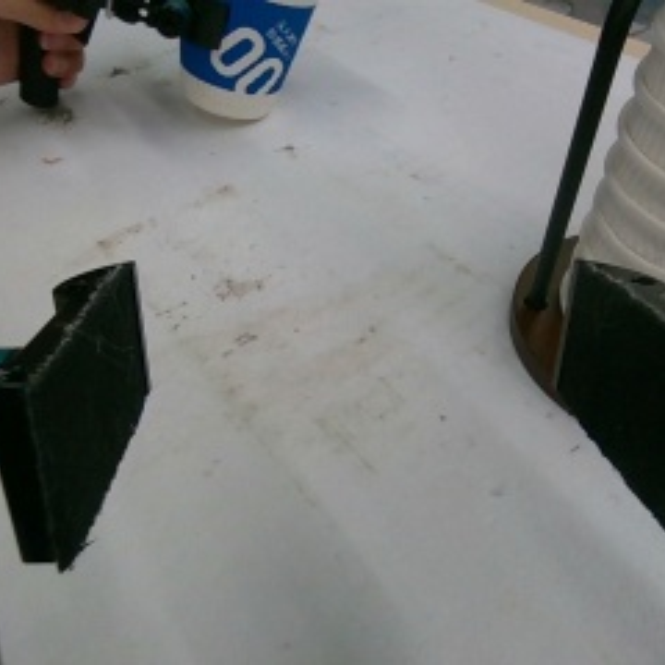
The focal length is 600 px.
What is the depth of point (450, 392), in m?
0.219
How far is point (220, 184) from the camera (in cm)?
31.9
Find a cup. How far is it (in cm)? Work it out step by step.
Pixel: (234, 76)
Edges: (181, 59), (292, 59)
Apparent size = 292 - 181 = 111 px
Physical size ≈ 6.3 cm
Depth = focal length * physical size / apparent size = 600 * 6.3 / 111 = 34.1 cm
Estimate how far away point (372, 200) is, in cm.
30.2
